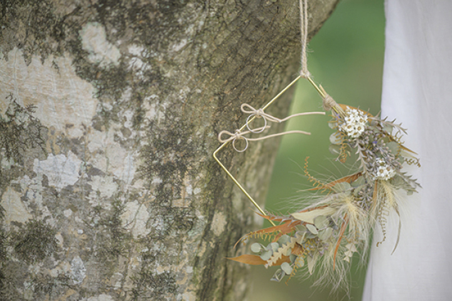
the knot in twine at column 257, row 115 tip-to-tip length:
4.4 centimetres
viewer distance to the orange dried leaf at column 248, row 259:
40.8 centimetres
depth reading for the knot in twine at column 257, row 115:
40.4 centimetres
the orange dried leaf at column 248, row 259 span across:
1.0 centimetres
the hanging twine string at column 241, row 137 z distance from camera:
40.7 centimetres
